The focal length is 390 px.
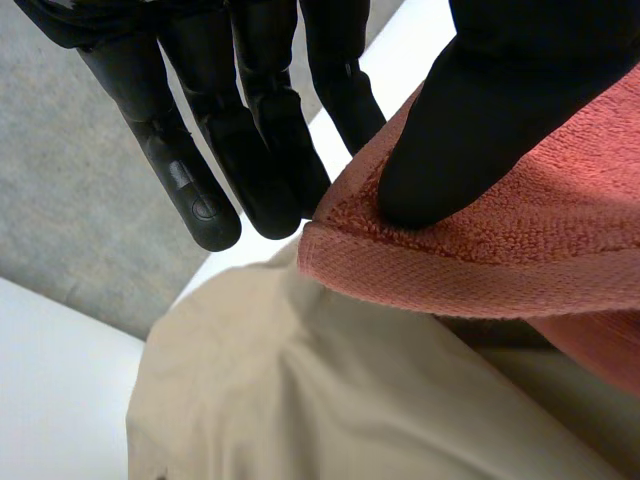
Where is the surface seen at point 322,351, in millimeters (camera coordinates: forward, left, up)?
(181, -1, -50)

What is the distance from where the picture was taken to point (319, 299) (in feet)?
0.646

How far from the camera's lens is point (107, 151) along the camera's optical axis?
0.552 meters

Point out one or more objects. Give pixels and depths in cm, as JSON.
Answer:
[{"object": "beige cloth", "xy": [301, 401], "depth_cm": 17.7}]

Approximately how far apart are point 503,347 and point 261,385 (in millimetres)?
114

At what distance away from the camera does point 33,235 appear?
55.2 cm

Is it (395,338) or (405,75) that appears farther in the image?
(405,75)

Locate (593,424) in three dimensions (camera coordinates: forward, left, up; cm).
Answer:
(12.9, -9.0, -6.0)

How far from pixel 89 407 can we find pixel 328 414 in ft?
1.333

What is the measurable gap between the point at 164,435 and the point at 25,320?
0.361 metres

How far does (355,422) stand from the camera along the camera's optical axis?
0.540 ft

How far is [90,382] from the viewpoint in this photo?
48.6cm

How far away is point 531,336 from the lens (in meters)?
0.153

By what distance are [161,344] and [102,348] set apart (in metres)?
0.283

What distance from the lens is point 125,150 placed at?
1.840 ft

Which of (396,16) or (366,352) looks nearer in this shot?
(366,352)

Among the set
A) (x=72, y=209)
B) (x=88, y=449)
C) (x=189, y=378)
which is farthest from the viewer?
(x=72, y=209)

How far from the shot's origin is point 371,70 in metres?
0.565
